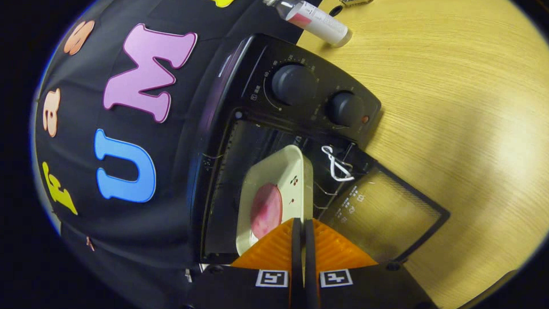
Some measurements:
(1) At what distance from the camera does the point at (275, 245) appear? [centimetres] No need to be exact.
Solution: 10 cm.
(2) Find the toaster oven. Give the pixel, then the depth in centimetres. Don't guess: give can't see it if it isn't shown.
Solution: (251, 86), 13 cm
(3) depth of the point at (386, 50)
[centimetres] No need to be exact.
Solution: 21 cm.
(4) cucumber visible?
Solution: No.
